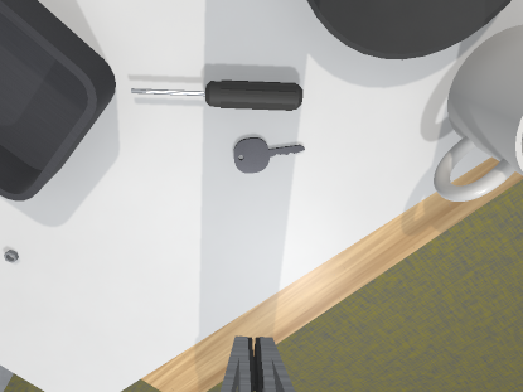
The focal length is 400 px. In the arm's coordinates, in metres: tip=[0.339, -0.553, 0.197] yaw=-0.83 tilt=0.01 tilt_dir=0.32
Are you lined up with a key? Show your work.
Key: at (258, 154)
Spot straight below the gripper: (239, 147)
Offset right in the picture ≈ 0.015 m
Offset up in the picture ≈ -0.004 m
Picture right, in the arm's axes = (cos(yaw), sin(yaw)) = (cos(-0.83), sin(-0.83)) = (0.675, -0.738)
Picture up, in the arm's axes = (-sin(yaw), cos(yaw)) = (0.738, 0.675)
Move = offset right · picture right + offset up · picture up = 0.015 · (0.675, -0.738) + (-0.004) · (0.738, 0.675) = (0.007, -0.014) m
Target = tip + move = (0.339, -0.553) + (0.007, -0.014) = (0.346, -0.567) m
Length of the move = √(0.007² + (-0.014)²) = 0.016 m
Lined up (within 0.02 m)? 0.016 < 0.02, so yes
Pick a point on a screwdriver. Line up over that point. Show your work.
Screwdriver: at (243, 95)
Spot straight below the gripper: (239, 147)
Offset right in the picture ≈ 0.001 m
Offset up in the picture ≈ 0.040 m
Picture right, in the arm's axes = (cos(yaw), sin(yaw)) = (cos(-0.83), sin(-0.83)) = (0.675, -0.738)
Picture up, in the arm's axes = (-sin(yaw), cos(yaw)) = (0.738, 0.675)
Move = offset right · picture right + offset up · picture up = 0.001 · (0.675, -0.738) + 0.040 · (0.738, 0.675) = (0.030, 0.026) m
Target = tip + move = (0.339, -0.553) + (0.030, 0.026) = (0.369, -0.527) m
Length of the move = √(0.030² + 0.026²) = 0.040 m
Lined up before the move (within 0.02 m)? 0.040 ≥ 0.02, so no
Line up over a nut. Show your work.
Nut: at (11, 259)
Spot straight below the gripper: (239, 147)
Offset right in the picture ≈ -0.192 m
Offset up in the picture ≈ -0.105 m
Picture right, in the arm's axes = (cos(yaw), sin(yaw)) = (cos(-0.83), sin(-0.83)) = (0.675, -0.738)
Picture up, in the arm's axes = (-sin(yaw), cos(yaw)) = (0.738, 0.675)
Move = offset right · picture right + offset up · picture up = -0.192 · (0.675, -0.738) + (-0.105) · (0.738, 0.675) = (-0.207, 0.071) m
Target = tip + move = (0.339, -0.553) + (-0.207, 0.071) = (0.132, -0.482) m
Length of the move = √((-0.207)² + 0.071²) = 0.219 m
Lined up before the move (within 0.02 m)? 0.219 ≥ 0.02, so no
